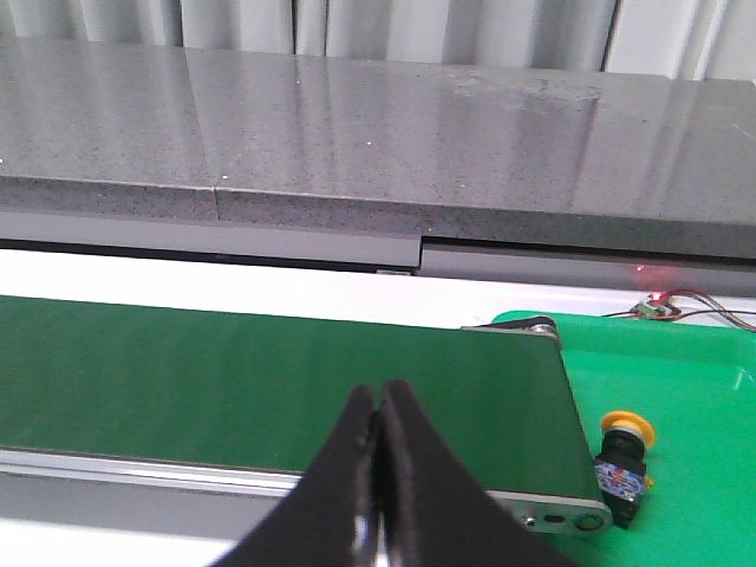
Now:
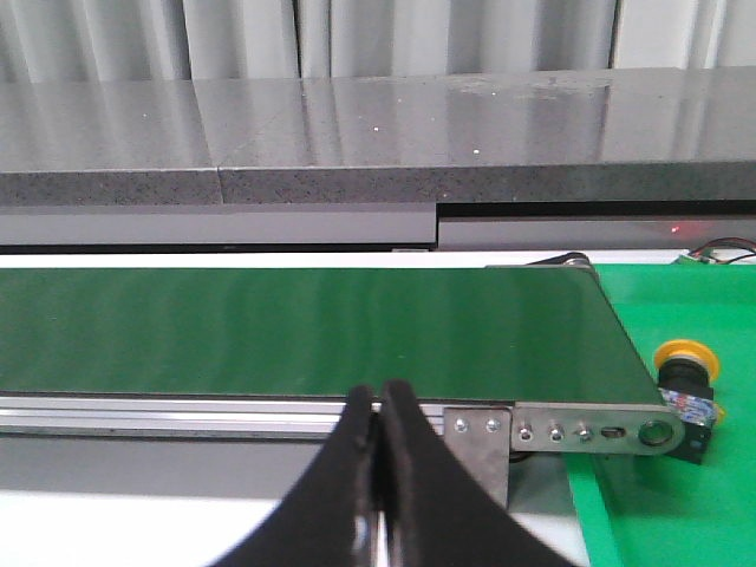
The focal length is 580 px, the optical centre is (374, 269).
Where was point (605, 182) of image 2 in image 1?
[579, 230]
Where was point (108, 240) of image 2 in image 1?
[103, 242]
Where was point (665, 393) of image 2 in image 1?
[605, 467]
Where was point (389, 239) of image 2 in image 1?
[374, 260]
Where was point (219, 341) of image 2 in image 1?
[218, 402]
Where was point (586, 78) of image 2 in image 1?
[577, 85]
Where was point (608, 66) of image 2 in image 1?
[601, 67]
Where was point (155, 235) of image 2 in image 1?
[150, 241]
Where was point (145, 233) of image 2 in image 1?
[141, 239]
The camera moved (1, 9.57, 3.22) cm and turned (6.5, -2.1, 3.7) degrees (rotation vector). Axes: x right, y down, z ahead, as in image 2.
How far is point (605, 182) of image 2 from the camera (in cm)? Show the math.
Same point in image 1: (579, 230)
Lens distortion: small
Without the rotation = (579, 230) rotated by (-6.5, 2.1, -3.7) degrees = (602, 282)
Shift in y = 282 - 182 = 100 px
Pixels from centre = 282 - 269 = 13 px
Depth = (focal length · move down - pixels from centre · move ahead) / shift = (580 · 9.57 - 13 · 3.22) / 100 = (5550.6 - 41.86) / 100 = 5508.74 / 100 = 55.1 cm
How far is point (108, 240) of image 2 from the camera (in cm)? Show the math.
Same point in image 1: (103, 242)
Lens distortion: small
Without the rotation = (103, 242) rotated by (-6.5, 2.1, -3.7) degrees = (129, 324)
Shift in y = 324 - 240 = 84 px
Pixels from centre = 324 - 269 = 55 px
Depth = (focal length · move down - pixels from centre · move ahead) / shift = (580 · 9.57 - 55 · 3.22) / 84 = (5550.6 - 177.1) / 84 = 5373.5 / 84 = 64.0 cm
